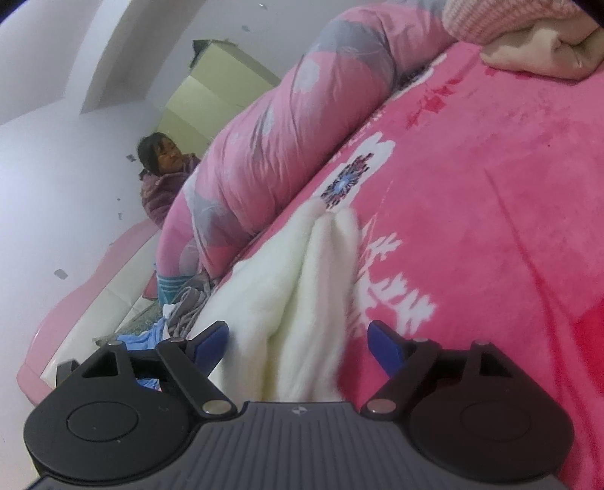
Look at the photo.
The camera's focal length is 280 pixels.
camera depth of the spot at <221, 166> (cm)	69.5
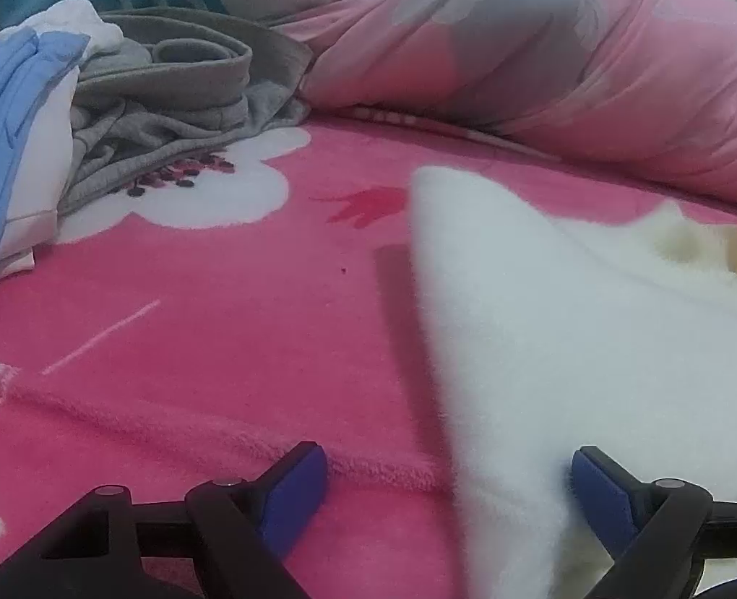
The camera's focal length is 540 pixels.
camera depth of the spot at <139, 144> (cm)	29.7
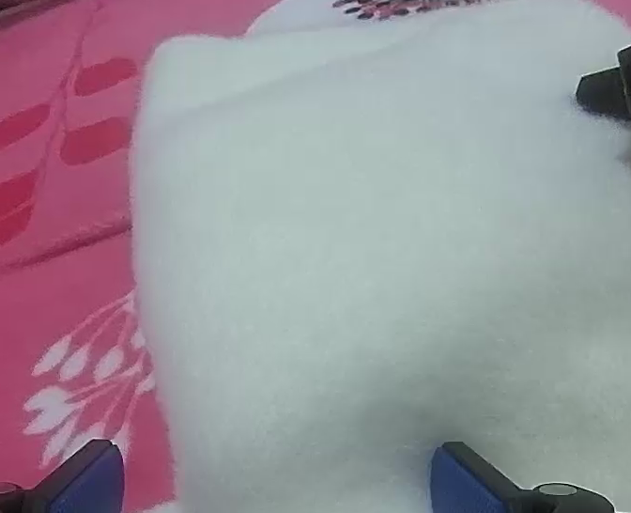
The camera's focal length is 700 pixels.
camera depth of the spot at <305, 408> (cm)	15.8
